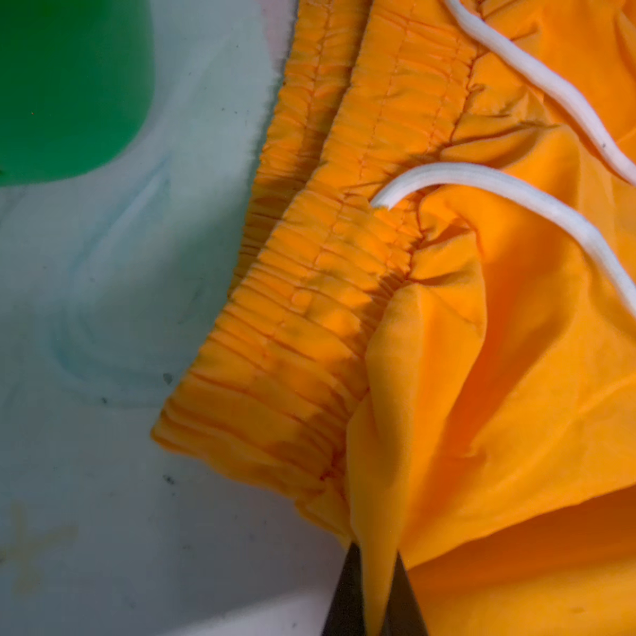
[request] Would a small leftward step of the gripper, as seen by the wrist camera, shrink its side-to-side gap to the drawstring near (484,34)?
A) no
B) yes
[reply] A
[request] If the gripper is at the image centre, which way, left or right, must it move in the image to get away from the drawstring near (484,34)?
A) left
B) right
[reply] A
